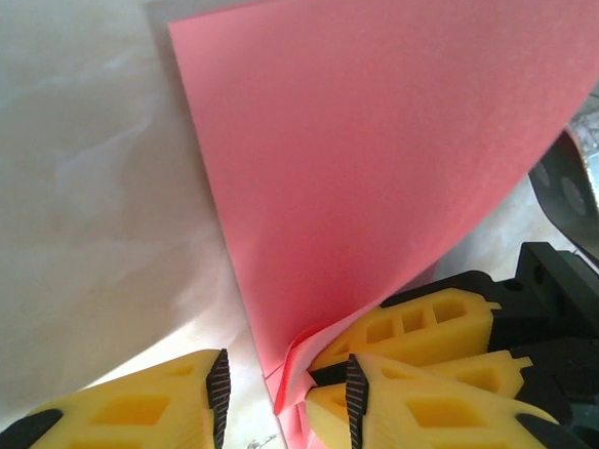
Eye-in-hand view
**Question:** What's the camera depth reading for point [399, 304] in millimeters? Leave out the unit.
**Answer:** 143

**Question:** In terms of depth, which comes first from the camera: point [435, 323] or point [197, 377]?
**Answer:** point [197, 377]

**Question:** In terms of distance from the camera, by what margin does point [283, 321] exceed point [140, 349] in millimeters? Leave out the unit.
**Answer:** 27

**Question:** Next: depth of point [402, 348] minus depth of point [523, 399]. (in millimeters) Leave out the unit.
**Answer:** 29

